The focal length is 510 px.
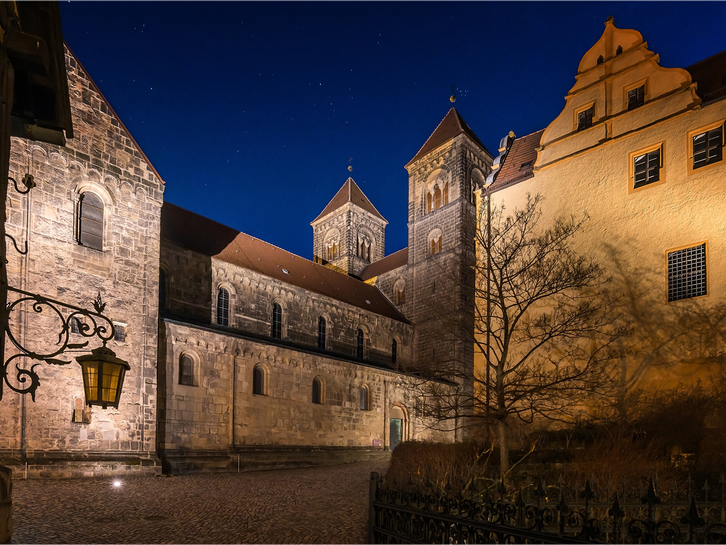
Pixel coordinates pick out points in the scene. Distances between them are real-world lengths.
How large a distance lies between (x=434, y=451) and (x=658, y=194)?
1026 cm

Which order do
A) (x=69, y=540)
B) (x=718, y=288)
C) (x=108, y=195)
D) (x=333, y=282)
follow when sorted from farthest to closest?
(x=333, y=282)
(x=108, y=195)
(x=718, y=288)
(x=69, y=540)

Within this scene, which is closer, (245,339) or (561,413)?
(561,413)

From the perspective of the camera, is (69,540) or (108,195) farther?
(108,195)

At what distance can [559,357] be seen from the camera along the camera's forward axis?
16934 millimetres

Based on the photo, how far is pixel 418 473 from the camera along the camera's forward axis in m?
9.08

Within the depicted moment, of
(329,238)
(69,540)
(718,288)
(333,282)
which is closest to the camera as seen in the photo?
(69,540)

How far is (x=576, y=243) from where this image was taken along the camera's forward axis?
56.6 ft

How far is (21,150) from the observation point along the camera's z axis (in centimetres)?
1670

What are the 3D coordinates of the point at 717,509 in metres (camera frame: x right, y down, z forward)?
(5.30, 3.55, 7.66)

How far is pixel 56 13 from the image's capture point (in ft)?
17.5

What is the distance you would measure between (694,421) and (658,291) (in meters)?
4.05

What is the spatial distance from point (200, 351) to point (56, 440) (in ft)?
23.2

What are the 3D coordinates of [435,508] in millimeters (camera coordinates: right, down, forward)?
(774, 2512, 5415)

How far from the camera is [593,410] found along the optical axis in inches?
621

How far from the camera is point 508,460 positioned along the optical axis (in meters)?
12.5

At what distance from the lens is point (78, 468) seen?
1598 cm

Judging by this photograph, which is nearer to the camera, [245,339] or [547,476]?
[547,476]

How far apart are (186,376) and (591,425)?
52.5 feet

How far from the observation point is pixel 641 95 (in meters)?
16.6

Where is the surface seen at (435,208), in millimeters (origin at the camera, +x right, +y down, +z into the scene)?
(6081, -5416, 42821)

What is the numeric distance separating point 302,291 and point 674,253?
21.0 meters

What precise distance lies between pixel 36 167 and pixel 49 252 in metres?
2.92
